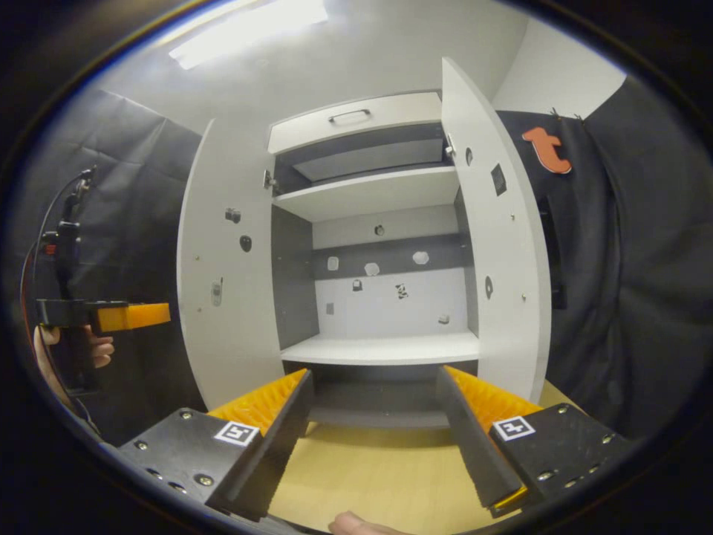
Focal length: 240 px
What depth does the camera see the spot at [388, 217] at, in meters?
Roughly 0.833 meters.
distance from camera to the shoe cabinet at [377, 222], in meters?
Somewhere near 0.843 meters.
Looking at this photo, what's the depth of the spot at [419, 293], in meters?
I'd say 0.788 meters.
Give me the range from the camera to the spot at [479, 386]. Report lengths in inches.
The spot at [479, 386] sits about 4.5 inches away.
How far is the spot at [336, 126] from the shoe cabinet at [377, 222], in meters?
Close to 0.411 meters.
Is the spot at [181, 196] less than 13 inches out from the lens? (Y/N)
N
